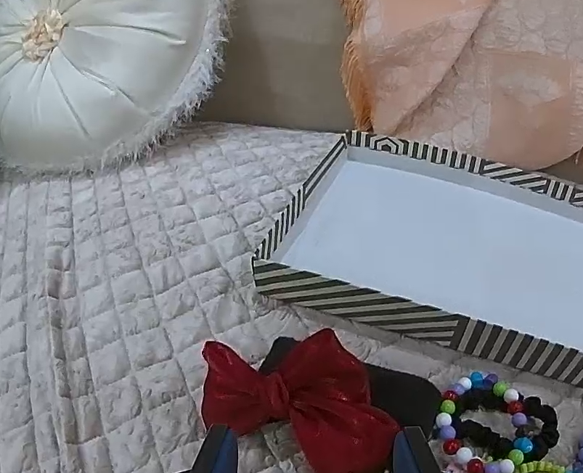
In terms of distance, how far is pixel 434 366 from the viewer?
0.275m

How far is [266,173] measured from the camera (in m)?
0.480

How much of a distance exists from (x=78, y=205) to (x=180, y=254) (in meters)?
0.165

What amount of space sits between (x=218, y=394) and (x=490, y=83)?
1.465ft

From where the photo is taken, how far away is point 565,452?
0.216 metres

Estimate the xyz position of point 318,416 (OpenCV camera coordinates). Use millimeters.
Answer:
(13, 87, 206)

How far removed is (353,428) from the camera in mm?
197

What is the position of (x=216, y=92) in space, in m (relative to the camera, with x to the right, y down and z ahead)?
(-0.107, -0.211, 0.621)

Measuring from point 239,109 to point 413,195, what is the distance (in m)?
0.310

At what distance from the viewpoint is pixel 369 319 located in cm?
29.9

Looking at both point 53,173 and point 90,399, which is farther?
point 53,173

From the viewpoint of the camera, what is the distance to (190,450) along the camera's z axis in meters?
0.229

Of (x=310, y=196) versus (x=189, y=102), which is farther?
(x=189, y=102)

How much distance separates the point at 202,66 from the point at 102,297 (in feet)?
0.947

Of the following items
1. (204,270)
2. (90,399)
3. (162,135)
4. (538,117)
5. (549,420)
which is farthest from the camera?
(162,135)

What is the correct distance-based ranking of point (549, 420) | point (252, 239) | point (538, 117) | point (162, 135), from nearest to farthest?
point (549, 420)
point (252, 239)
point (538, 117)
point (162, 135)

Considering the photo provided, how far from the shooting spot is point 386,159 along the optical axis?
18.39 inches

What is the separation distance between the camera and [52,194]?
1.575ft

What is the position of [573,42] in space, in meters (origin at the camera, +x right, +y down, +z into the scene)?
(0.303, -0.238, 0.399)

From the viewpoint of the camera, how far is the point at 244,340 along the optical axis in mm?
298

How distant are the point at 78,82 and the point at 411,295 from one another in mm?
425

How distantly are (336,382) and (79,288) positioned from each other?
0.824 ft
